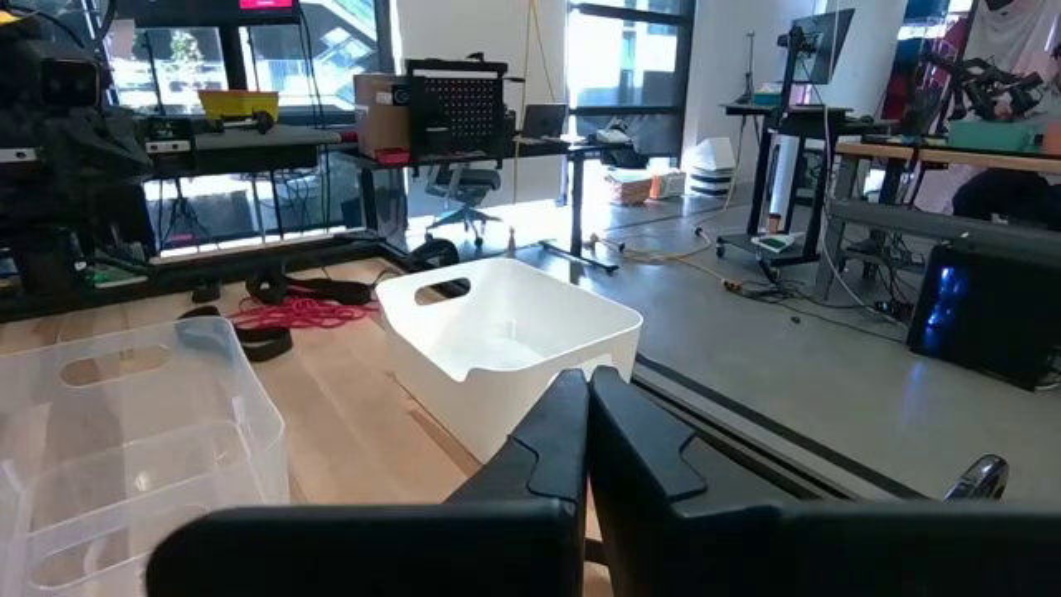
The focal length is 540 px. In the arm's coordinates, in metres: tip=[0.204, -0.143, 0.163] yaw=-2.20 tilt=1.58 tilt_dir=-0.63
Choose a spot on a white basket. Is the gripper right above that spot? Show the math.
White basket: pixel (484, 345)
Spot straight below the gripper: below the image
Offset right in the image ≈ -0.062 m
Offset up in the image ≈ 0.372 m
Image right, in the arm's axes = (cos(yaw), sin(yaw)) = (cos(-2.20), sin(-2.20)) = (-0.589, -0.808)
Image up, in the arm's axes = (-sin(yaw), cos(yaw)) = (0.808, -0.589)
Move = offset right × image right + offset up × image up = -0.062 × (-0.589, -0.808) + 0.372 × (0.808, -0.589) = (0.337, -0.169) m
Goal = tip + move = (0.204, -0.143) + (0.337, -0.169) = (0.541, -0.312) m
Length of the move = √(0.337² + (-0.169)²) = 0.377 m
Lined up (within 0.02 m)? 0.377 ≥ 0.02, so no
